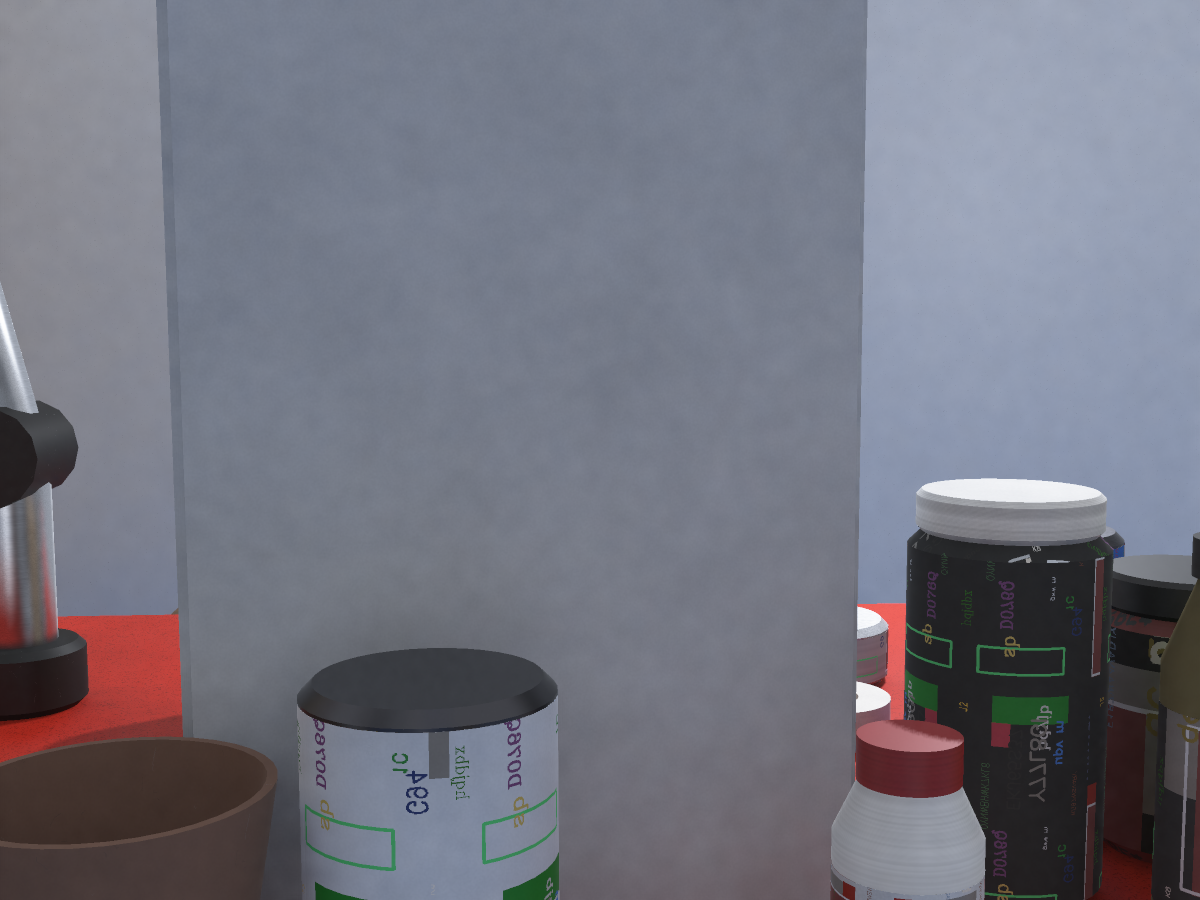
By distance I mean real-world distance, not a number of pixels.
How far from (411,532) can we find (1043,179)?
3.54 m

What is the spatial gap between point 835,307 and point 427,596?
168 mm

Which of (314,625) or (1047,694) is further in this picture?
(1047,694)

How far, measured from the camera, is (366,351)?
44.7 centimetres

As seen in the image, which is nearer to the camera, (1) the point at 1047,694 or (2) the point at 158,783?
(2) the point at 158,783

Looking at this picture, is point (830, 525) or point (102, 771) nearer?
point (102, 771)

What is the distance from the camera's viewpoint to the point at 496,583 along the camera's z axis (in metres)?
0.47

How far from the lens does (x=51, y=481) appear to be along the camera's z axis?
0.76 meters

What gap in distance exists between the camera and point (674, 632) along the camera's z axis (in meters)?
0.48

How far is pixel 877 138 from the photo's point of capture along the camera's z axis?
3.78m

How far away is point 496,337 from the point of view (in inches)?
18.00

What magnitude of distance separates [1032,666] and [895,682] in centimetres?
32.6

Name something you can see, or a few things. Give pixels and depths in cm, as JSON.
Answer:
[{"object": "bottle", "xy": [907, 819], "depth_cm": 39.2}]

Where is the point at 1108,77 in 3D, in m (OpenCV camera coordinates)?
(1.294, -0.948, 3.635)

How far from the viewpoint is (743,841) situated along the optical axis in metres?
0.50

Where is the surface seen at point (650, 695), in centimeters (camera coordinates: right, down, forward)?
(1.7, 8.3, 48.4)

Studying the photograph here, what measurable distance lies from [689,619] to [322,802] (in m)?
0.15

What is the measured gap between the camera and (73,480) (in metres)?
4.46
